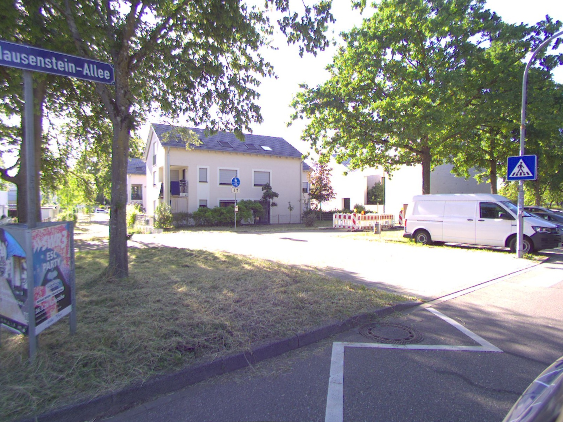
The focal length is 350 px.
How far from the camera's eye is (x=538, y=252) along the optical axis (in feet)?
39.7

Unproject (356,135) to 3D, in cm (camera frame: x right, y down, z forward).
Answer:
(359, -347, 1690)

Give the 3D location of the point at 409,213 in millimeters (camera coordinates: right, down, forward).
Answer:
(5465, 108, 15247)

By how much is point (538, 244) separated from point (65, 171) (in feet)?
73.6

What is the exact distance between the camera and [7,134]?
49.6ft

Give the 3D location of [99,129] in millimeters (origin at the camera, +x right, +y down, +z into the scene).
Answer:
(-9139, -3938, 17045)

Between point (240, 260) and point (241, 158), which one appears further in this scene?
point (241, 158)

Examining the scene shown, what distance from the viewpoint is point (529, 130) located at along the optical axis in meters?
23.8

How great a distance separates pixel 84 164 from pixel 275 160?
4726 cm

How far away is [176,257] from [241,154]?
2599 centimetres

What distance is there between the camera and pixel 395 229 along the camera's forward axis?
2269 centimetres

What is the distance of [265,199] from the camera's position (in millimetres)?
32760

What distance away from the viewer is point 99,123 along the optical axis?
17.2 metres

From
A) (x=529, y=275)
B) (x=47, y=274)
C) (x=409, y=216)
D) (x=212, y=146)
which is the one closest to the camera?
(x=47, y=274)

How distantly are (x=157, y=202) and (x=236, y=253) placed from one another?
24752mm

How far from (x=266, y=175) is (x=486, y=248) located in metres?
25.1

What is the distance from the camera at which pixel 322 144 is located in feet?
71.7

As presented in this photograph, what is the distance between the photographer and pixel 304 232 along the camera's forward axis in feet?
63.9

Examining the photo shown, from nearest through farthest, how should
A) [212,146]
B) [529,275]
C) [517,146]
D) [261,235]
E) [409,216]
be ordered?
1. [529,275]
2. [409,216]
3. [261,235]
4. [517,146]
5. [212,146]

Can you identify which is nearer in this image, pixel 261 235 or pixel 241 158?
pixel 261 235

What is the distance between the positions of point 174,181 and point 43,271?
24832mm

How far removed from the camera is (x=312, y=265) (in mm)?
9124

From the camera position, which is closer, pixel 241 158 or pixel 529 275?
pixel 529 275
